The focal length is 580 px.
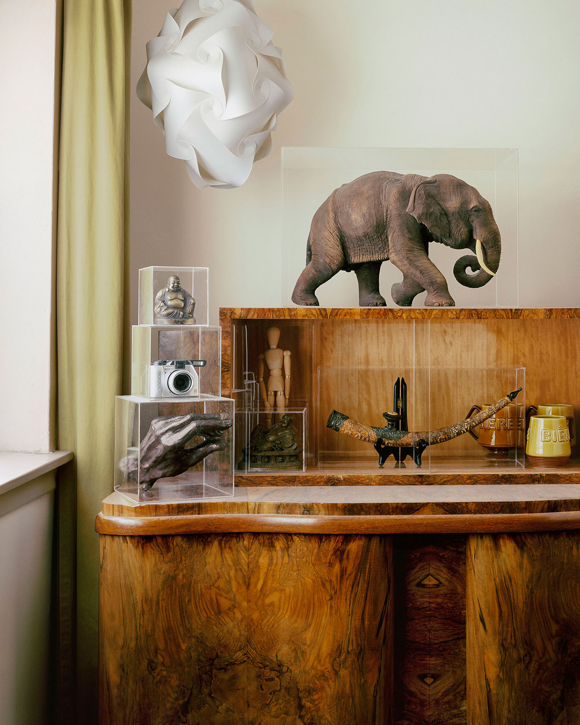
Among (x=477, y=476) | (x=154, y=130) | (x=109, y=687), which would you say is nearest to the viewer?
(x=109, y=687)

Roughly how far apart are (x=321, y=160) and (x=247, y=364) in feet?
1.67

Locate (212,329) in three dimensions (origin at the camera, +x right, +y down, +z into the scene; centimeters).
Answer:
(-16, -7, 118)

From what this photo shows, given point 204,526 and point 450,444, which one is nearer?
point 204,526

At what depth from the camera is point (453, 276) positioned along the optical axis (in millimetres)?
1366

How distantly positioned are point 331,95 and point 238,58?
1.30ft

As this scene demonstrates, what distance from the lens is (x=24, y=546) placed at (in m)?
1.16

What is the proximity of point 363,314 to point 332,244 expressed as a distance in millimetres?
188

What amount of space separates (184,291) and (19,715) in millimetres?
882

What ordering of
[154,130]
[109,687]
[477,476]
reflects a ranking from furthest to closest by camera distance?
[154,130]
[477,476]
[109,687]

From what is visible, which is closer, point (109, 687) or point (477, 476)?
point (109, 687)

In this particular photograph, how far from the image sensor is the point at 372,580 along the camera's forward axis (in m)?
1.06

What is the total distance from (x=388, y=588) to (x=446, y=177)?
863 millimetres

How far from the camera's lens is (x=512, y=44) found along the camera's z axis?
1589 mm

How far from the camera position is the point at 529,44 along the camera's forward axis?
159 centimetres

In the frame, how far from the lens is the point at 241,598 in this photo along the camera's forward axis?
106cm

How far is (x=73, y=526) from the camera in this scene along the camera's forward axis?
4.31ft

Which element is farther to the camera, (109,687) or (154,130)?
(154,130)

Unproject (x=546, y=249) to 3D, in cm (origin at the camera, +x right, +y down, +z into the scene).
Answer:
(70, -31, 159)

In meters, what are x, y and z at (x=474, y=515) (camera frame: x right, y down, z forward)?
(0.34, 0.28, 1.08)

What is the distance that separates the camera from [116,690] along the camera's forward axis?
3.43 ft

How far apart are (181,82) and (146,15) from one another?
44cm

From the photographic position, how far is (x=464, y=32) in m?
1.59
